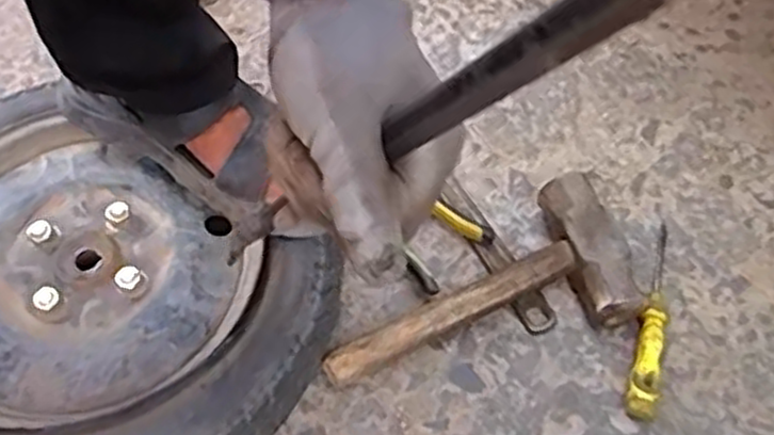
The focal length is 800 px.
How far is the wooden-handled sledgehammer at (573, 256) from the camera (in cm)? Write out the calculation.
Edge pixels: (333, 385), (590, 184)
Actual size across the line of sight ≈ 29.5 cm
Size in pixels = √((590 - 333)² + (385 - 184)²) = 326 px
Depth = focal length · actual size / size in pixels = 800 · 29.5 / 326 = 72.4 cm
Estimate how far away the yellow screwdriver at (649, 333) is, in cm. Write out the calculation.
Edge pixels: (665, 225), (630, 415)
Actual size across the line of sight ≈ 17.7 cm
Size in pixels = √((665 - 630)² + (415 - 225)²) = 193 px
Depth = focal length · actual size / size in pixels = 800 · 17.7 / 193 = 73.4 cm
